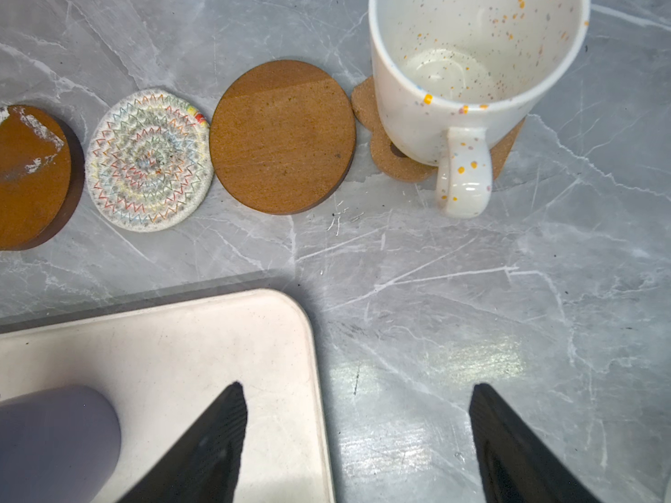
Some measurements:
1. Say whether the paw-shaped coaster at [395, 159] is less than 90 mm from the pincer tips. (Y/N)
N.
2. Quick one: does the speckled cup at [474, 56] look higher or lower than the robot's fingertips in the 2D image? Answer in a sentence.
In the 2D image, the speckled cup at [474, 56] appears higher than the robot's fingertips.
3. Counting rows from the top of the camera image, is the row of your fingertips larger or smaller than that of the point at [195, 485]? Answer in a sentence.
The row number is smaller for the fingertips.
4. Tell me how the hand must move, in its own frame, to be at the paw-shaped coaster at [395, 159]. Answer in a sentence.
It's 26 mm to the right, 28 mm up and 154 mm forward.
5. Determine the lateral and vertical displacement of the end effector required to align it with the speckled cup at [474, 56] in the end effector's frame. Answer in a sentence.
To center the speckled cup at [474, 56] on the tool axis, the gripper moves 79 mm to the right and 90 mm up.
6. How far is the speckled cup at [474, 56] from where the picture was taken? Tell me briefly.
Roughly 210 mm.
